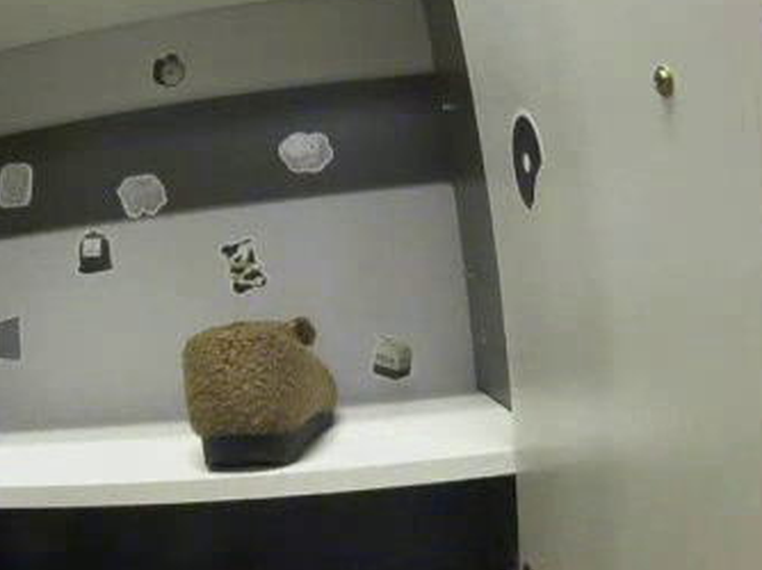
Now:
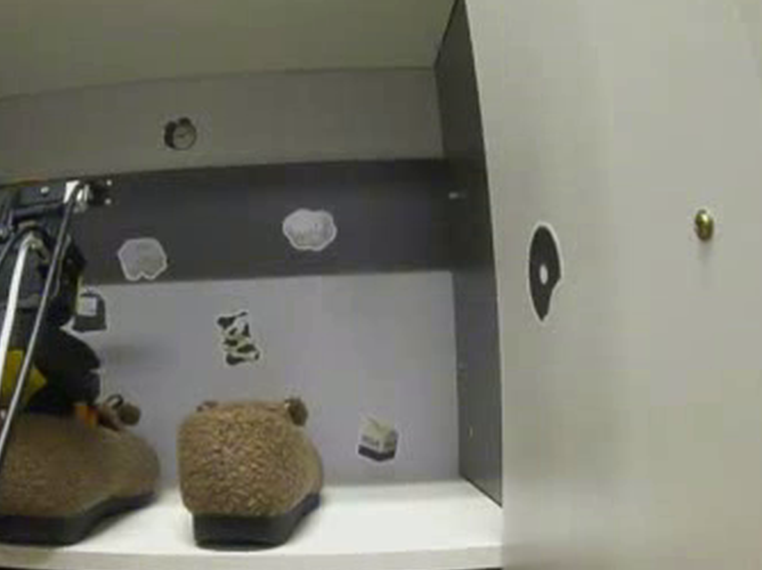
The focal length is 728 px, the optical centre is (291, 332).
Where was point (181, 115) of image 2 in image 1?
[167, 52]
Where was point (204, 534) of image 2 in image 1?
[214, 457]
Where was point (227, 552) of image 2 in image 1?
[240, 474]
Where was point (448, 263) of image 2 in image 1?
[447, 175]
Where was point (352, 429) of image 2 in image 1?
[365, 349]
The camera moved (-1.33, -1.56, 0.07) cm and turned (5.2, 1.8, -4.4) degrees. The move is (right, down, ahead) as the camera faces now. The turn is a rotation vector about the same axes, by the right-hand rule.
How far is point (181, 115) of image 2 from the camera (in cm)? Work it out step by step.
In image 1: (167, 52)
Lens distortion: too large to triangulate
Depth by eye ≈ 70.0 cm
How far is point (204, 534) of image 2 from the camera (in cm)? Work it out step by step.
In image 1: (214, 457)
Lens distortion: too large to triangulate
Depth by eye ≈ 40.0 cm
